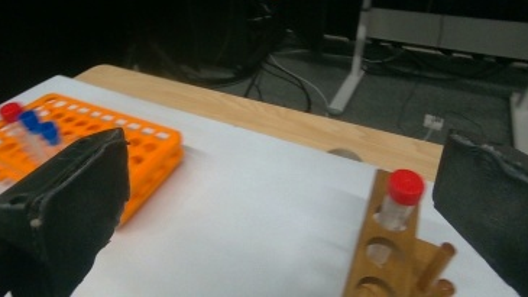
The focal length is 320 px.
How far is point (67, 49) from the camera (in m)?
1.261
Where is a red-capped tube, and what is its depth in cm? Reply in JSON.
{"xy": [401, 200], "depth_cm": 18.6}
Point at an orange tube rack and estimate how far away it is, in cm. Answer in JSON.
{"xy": [155, 162], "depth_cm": 33.8}
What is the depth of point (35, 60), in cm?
112.9
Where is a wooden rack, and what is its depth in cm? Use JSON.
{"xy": [395, 260], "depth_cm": 19.5}
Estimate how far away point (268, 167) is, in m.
0.383
